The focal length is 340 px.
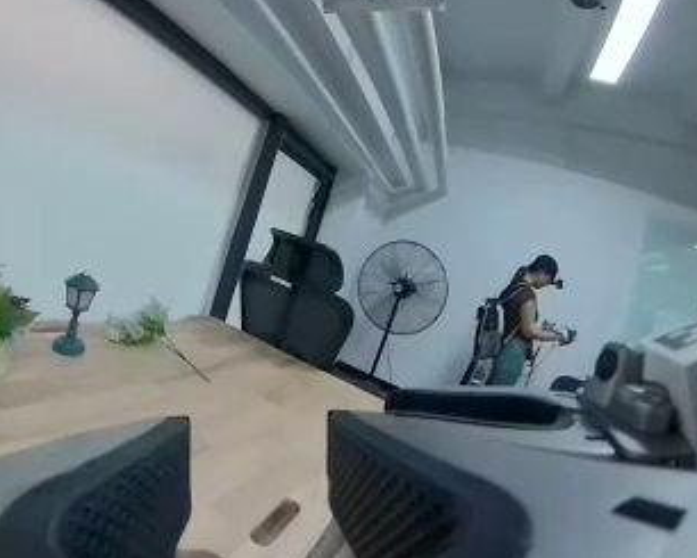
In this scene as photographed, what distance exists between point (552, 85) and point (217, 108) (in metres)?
3.101

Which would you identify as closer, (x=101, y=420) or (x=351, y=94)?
(x=101, y=420)

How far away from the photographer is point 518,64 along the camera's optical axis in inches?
111.44

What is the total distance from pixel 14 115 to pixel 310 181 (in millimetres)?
1905

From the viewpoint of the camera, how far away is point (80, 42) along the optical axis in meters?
0.694

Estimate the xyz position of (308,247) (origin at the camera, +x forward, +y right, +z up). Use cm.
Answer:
(111.3, -12.8, 10.4)

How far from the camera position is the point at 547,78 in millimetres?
2777

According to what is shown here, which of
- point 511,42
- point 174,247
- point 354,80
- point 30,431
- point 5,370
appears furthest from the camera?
point 511,42

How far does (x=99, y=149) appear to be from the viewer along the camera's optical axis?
897mm

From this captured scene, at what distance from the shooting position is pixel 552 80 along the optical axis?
277.6cm

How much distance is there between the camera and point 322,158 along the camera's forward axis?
7.607 ft

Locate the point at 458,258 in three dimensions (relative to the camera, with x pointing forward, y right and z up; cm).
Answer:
(318.2, 101.4, 17.8)

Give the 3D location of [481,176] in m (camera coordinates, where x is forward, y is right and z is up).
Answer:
(3.172, 1.283, 0.936)

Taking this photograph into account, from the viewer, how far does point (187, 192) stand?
53.57 inches

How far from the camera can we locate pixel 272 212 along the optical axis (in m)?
2.006

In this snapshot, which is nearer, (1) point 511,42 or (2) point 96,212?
(2) point 96,212

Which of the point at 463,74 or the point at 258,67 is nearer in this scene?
the point at 258,67

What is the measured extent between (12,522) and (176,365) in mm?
843

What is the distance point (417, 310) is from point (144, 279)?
218.5cm

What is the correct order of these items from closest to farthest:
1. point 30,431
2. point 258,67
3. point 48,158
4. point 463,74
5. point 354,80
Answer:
point 30,431 < point 48,158 < point 258,67 < point 354,80 < point 463,74

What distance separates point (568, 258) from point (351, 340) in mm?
2083

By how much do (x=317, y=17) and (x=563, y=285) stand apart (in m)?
2.886

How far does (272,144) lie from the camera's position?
1714mm
